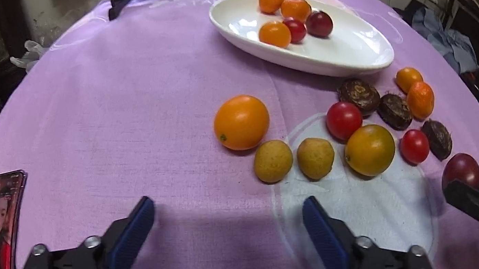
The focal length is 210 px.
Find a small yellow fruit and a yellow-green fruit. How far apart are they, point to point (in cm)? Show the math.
Small yellow fruit: at (370, 148), depth ~ 11.8 cm
Yellow-green fruit: at (273, 160), depth ~ 12.6 cm
Gap across the image ~ 6.9 cm
Depth gap = 12.6 - 11.8 = 0.8 cm
Distance = sqrt(gap across the image**2 + depth gap**2) = sqrt(6.9**2 + 0.8**2) = 6.9 cm
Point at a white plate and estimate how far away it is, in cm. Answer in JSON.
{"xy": [355, 49], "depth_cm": 23.5}
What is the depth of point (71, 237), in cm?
11.3
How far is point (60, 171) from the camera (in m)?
0.142
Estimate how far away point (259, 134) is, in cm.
13.7
